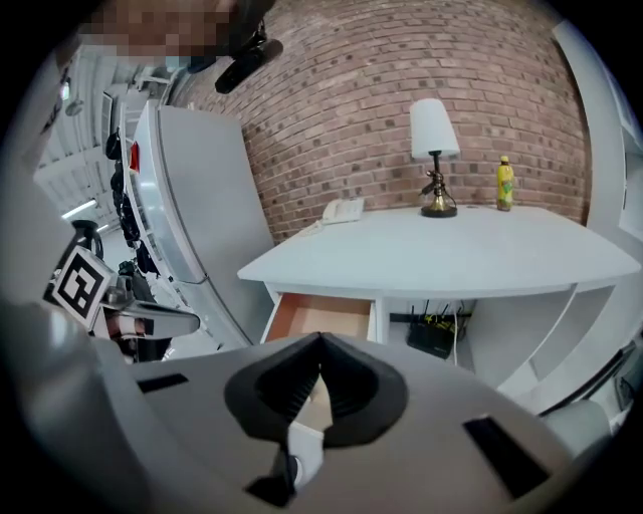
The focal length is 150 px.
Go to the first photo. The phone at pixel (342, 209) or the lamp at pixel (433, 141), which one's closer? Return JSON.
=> {"value": "lamp"}
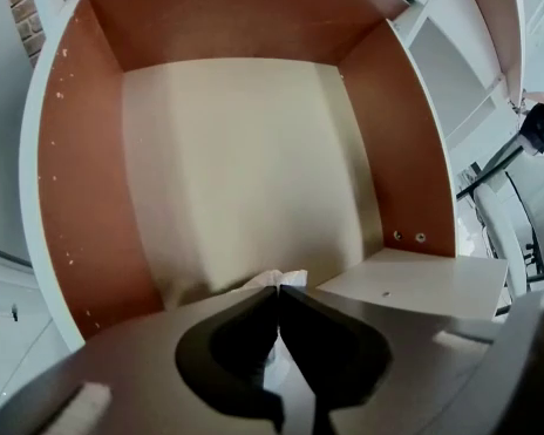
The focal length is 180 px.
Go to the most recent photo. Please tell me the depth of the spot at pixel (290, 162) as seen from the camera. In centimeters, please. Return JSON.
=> {"value_cm": 17.4}
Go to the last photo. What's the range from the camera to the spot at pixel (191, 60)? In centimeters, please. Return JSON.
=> {"value_cm": 13.7}
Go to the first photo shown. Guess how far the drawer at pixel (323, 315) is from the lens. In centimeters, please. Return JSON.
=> {"value_cm": 47.9}
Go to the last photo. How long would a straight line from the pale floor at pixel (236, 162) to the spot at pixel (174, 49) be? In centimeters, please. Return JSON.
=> {"value_cm": 13.9}
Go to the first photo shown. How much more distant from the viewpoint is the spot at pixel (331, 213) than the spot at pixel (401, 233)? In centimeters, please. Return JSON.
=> {"value_cm": 25.0}
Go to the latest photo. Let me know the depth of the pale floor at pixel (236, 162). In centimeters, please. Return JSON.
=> {"value_cm": 15.7}
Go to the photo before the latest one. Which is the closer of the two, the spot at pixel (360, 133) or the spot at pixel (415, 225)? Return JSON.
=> {"value": "spot at pixel (415, 225)"}
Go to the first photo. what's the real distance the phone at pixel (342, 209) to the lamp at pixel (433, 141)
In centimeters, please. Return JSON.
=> {"value_cm": 43.1}
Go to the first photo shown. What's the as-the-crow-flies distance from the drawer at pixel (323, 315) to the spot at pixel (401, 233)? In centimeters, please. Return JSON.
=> {"value_cm": 34.6}
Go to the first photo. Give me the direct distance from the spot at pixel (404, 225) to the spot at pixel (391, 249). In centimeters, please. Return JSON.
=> {"value_cm": 18.6}
